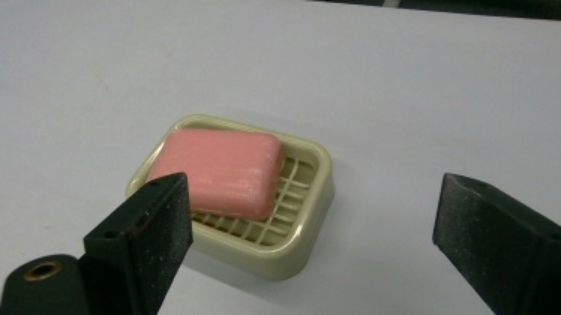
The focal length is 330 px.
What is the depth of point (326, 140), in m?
0.25
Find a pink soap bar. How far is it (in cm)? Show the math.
Location: (230, 161)
Edges: (154, 162), (277, 179)
Span in pixels = sqrt((277 - 154)^2 + (179 - 162)^2) = 124 px
True span: about 7.8 cm
Distance = focal length * true span / span in pixels = 330 * 7.8 / 124 = 20.8 cm
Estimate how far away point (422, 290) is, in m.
0.18
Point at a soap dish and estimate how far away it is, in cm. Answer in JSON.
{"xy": [266, 246], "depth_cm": 17.7}
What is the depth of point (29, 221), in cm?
24.7
